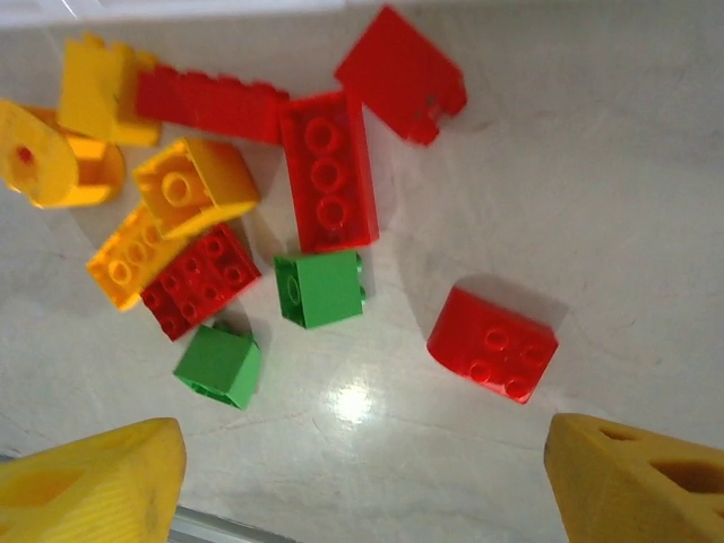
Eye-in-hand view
Lateral shift needed to align the end effector with the green lego at pixel (320, 289)? No need to be exact.
Answer:
2 centimetres left
how far in front of the tool tip is the green lego at pixel (320, 289), along the approach
a. 36 centimetres
b. 16 centimetres
c. 10 centimetres
d. 24 centimetres
Answer:
c.
